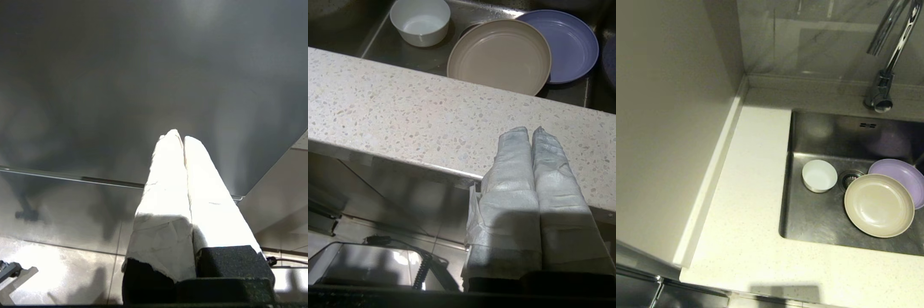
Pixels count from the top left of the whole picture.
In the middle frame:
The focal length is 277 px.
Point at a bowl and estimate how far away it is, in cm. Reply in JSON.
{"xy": [420, 21], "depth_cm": 54.5}
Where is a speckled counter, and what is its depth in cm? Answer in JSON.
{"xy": [398, 111], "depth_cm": 25.4}
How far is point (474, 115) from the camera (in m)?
0.256
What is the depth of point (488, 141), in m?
0.246
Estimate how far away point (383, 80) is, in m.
0.268
